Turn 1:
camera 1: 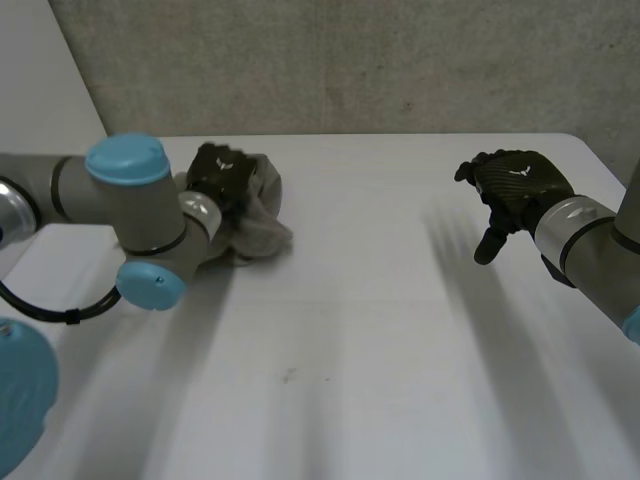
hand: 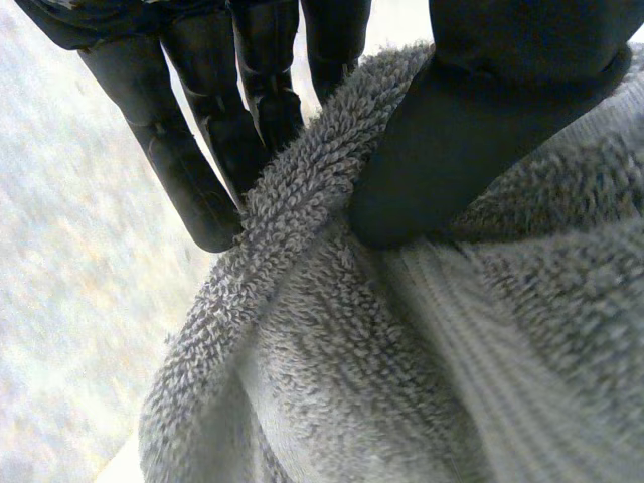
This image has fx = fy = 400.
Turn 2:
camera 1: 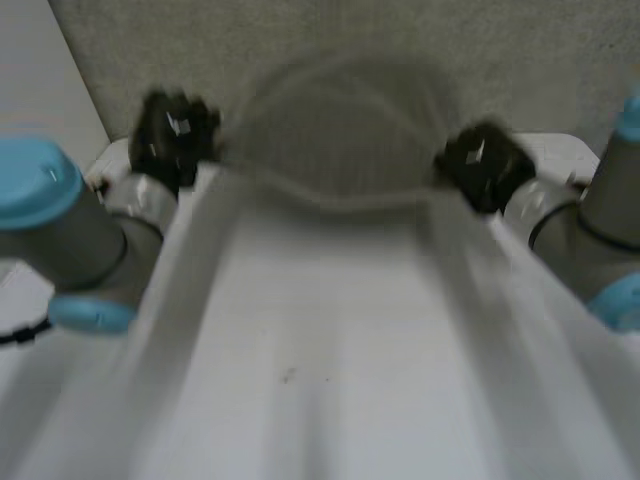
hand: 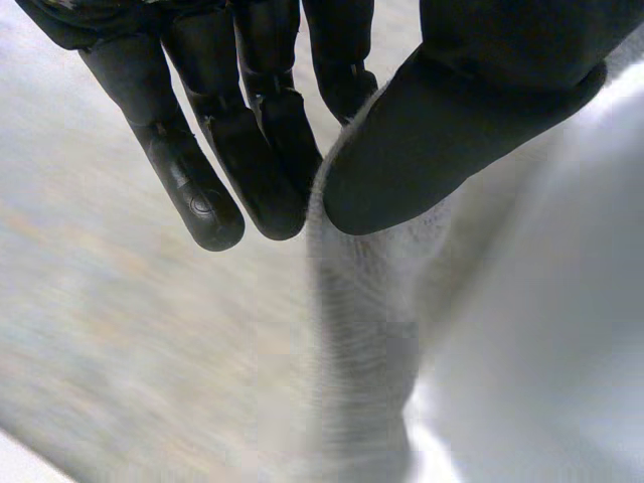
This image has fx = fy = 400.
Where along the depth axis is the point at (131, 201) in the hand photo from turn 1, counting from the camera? Roughly 0.481 m
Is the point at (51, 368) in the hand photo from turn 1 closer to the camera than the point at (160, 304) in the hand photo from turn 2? Yes
